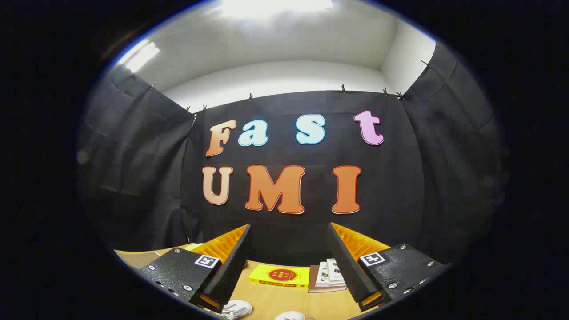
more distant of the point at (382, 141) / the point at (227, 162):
point at (227, 162)
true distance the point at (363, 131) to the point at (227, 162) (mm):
986
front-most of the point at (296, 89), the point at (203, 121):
point at (203, 121)
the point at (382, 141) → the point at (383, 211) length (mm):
505
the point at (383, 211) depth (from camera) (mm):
679
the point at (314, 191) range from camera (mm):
805
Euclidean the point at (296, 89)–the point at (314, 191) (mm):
1306
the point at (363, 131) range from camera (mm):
847
